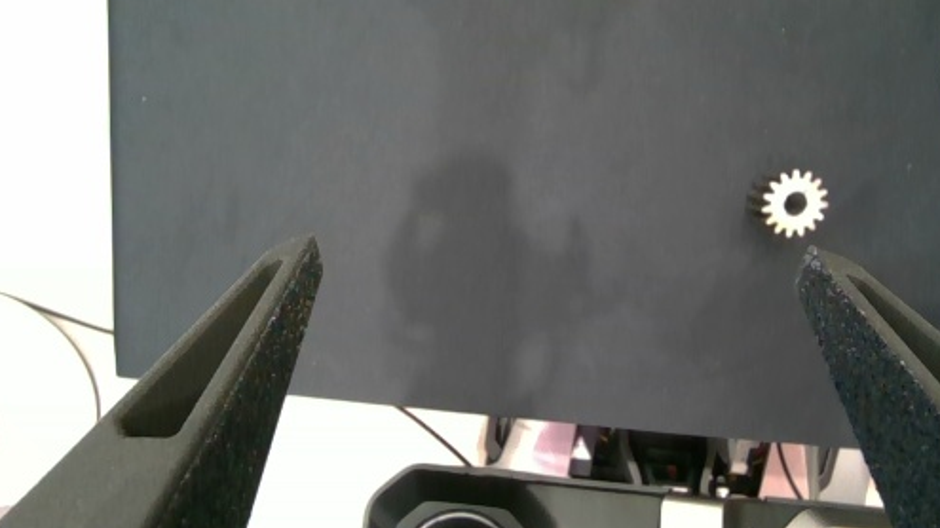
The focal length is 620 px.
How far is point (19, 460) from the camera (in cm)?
125.9
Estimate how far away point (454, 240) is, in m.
0.408
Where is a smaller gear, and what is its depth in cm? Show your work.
Pixel: (789, 204)
Endpoints: (768, 227), (811, 174)
Size in the image = sqrt((811 - 768)^2 + (227 - 174)^2) = 68 px
Physical size: about 4.1 cm
Distance from the camera = focal length * physical size / size in the image = 620 * 4.1 / 68 = 37.4 cm
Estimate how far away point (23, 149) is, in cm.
112.9
